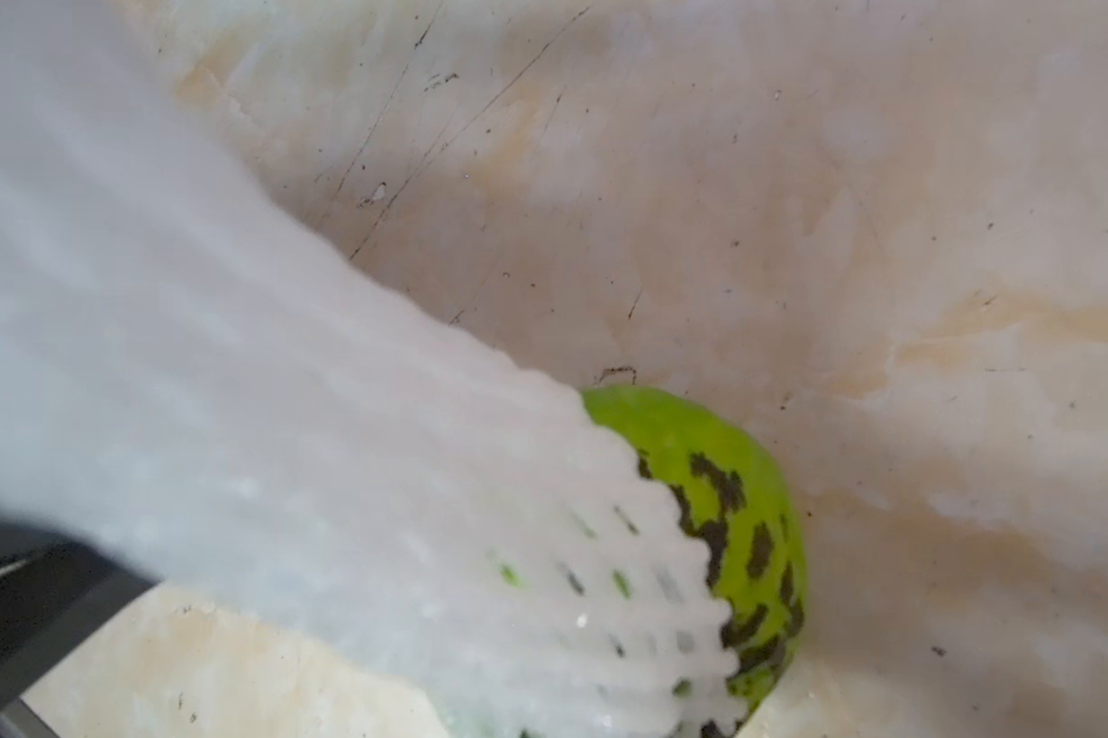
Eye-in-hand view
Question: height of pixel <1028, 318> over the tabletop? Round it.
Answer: It's 0 in up.

